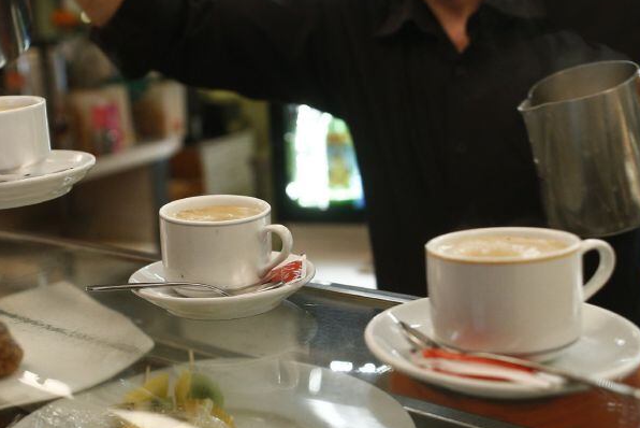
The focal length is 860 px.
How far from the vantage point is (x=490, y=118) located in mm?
1517

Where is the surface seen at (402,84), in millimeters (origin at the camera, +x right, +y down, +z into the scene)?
(155, -245, 1658)

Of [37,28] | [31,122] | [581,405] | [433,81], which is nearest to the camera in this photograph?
[581,405]

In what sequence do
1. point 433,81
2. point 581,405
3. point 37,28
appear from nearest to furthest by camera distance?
point 581,405 → point 433,81 → point 37,28

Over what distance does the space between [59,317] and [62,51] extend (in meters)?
2.79

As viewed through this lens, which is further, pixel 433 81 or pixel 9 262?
pixel 433 81

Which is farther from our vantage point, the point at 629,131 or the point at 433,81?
the point at 433,81

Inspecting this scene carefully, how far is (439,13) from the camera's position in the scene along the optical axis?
165 centimetres

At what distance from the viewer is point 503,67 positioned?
59.9 inches

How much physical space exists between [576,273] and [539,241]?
0.13 ft

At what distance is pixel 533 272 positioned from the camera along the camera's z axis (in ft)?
1.78

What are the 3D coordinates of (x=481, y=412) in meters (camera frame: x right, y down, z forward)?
(0.13, 0.16, 0.70)

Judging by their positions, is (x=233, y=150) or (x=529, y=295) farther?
(x=233, y=150)

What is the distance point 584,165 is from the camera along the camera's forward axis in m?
0.86

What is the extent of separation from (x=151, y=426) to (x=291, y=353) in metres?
0.15

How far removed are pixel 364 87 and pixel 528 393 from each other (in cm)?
122

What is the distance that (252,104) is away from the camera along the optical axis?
3255 millimetres

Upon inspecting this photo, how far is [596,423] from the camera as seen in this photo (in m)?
0.66

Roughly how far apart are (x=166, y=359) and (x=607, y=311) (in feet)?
1.37

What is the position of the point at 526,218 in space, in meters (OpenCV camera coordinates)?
(0.31, 0.01, 1.30)

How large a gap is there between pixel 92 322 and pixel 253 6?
3.19ft

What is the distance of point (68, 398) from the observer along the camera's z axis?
820mm

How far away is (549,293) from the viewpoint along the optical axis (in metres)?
0.56
